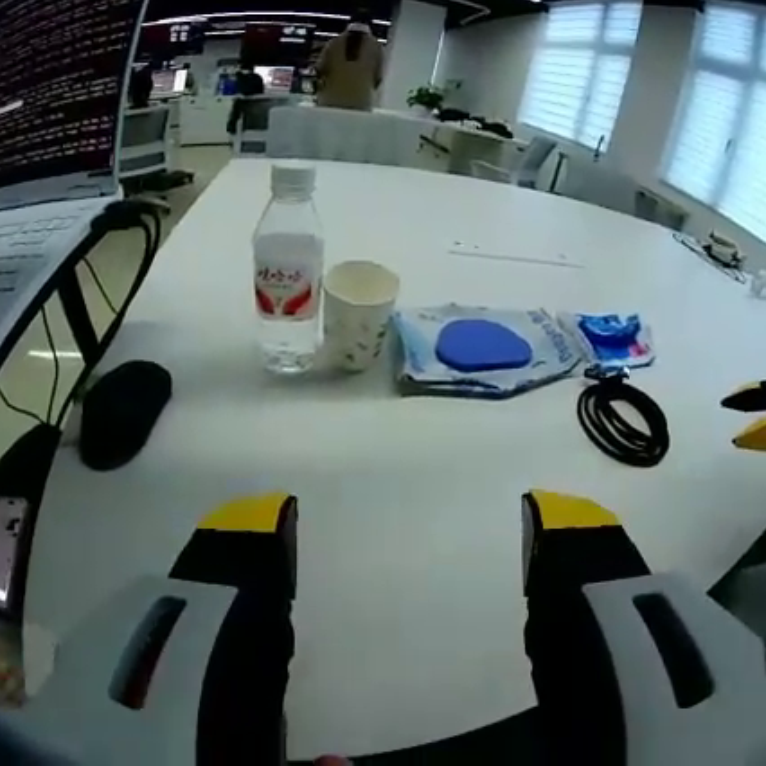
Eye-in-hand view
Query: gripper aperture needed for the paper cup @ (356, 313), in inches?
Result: Around 2.1 in.
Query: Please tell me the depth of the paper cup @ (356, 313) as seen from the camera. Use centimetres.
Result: Around 28.8 cm.
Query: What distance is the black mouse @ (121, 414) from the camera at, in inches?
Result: Around 8.5 in.
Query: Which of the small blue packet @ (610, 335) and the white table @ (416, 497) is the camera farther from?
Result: The small blue packet.
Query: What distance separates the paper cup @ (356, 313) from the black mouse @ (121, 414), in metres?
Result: Around 0.201 m.
